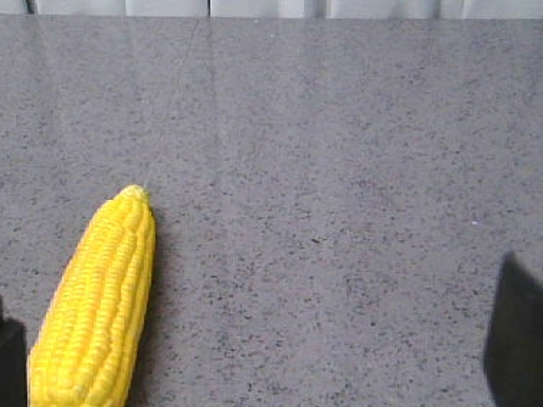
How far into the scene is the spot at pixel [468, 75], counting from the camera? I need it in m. About 0.642 metres
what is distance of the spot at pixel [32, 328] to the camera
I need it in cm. About 40.4 centimetres
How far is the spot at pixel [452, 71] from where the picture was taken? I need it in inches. About 25.6 inches
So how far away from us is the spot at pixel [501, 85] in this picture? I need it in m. About 0.628 metres
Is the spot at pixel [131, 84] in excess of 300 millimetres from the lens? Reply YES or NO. YES
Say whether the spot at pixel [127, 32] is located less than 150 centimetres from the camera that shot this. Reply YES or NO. YES
